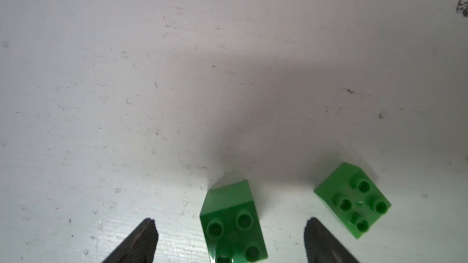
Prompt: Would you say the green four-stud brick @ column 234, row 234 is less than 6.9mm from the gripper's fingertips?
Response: nope

